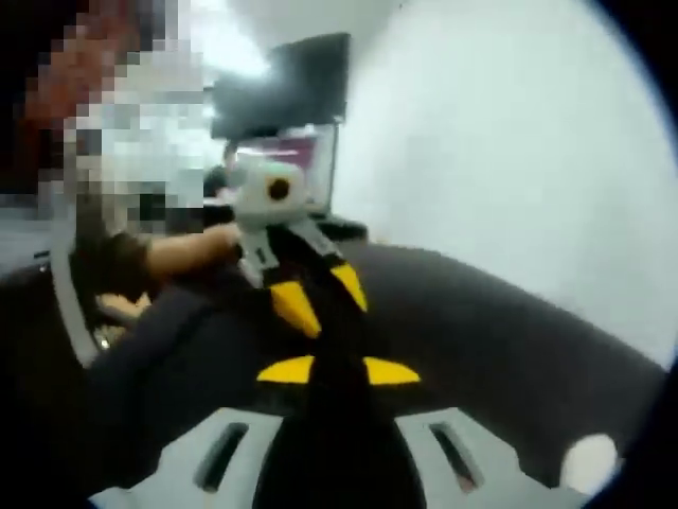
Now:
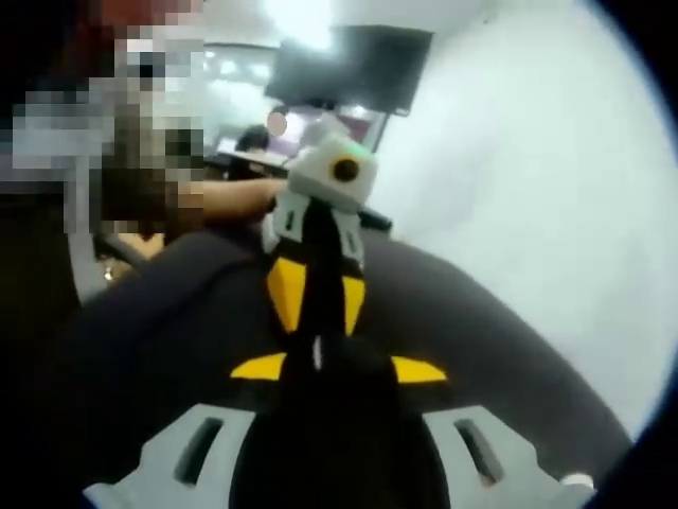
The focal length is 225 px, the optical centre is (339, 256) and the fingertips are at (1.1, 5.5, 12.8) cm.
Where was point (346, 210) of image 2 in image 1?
[300, 222]
